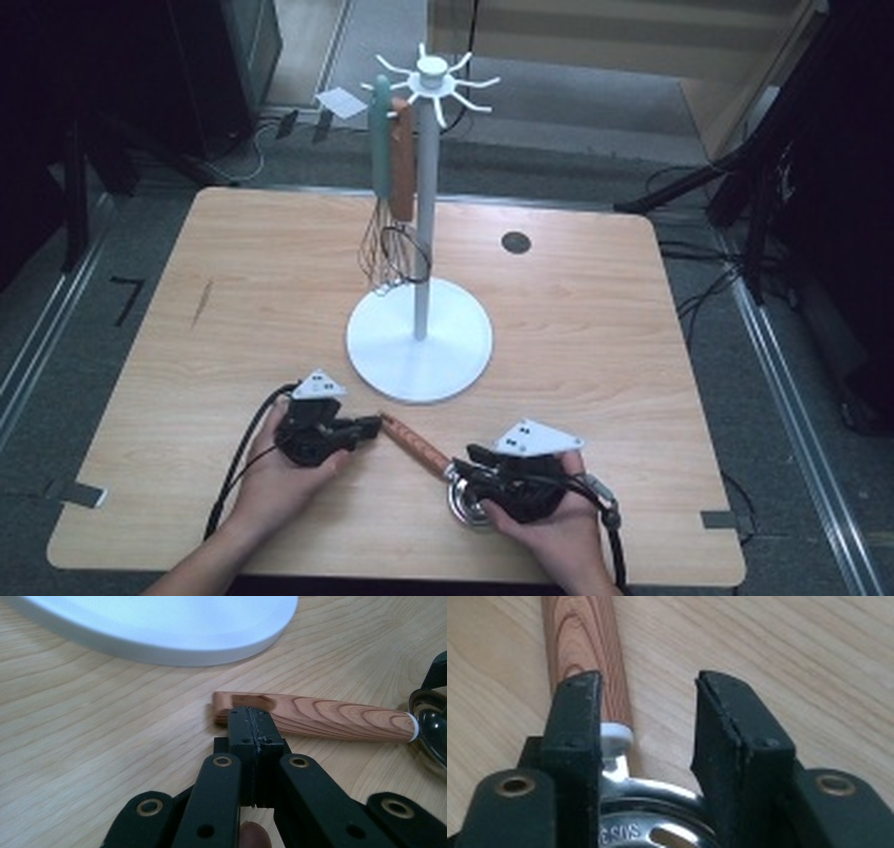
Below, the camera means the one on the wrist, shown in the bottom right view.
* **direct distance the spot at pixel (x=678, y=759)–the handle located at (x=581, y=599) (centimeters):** 6.1
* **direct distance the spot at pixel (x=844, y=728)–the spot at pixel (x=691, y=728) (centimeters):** 4.3
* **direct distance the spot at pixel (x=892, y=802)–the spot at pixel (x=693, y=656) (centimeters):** 7.0
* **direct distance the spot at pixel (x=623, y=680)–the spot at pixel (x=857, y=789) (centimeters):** 8.5
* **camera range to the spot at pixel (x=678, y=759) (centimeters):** 13.8
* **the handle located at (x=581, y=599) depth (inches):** 6.0
